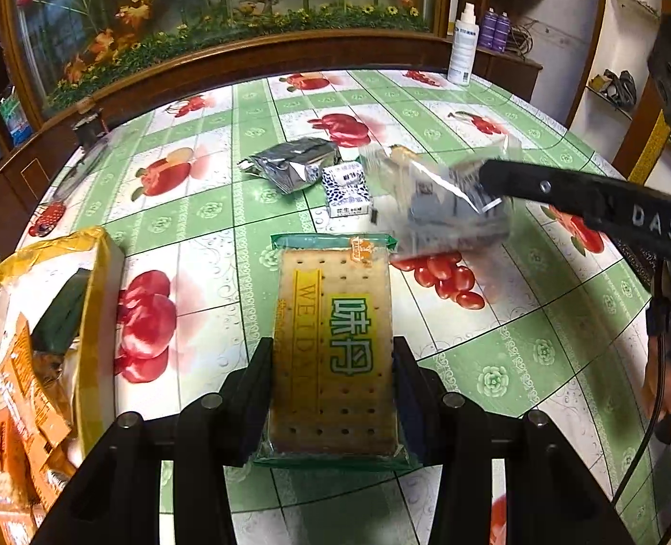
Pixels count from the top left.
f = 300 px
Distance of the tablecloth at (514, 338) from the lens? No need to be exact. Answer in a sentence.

The tablecloth at (514, 338) has a depth from the camera of 16cm.

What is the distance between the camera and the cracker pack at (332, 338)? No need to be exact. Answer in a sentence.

From the viewpoint of this photo, the cracker pack at (332, 338) is 11cm away.

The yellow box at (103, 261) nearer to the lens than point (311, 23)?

Yes.

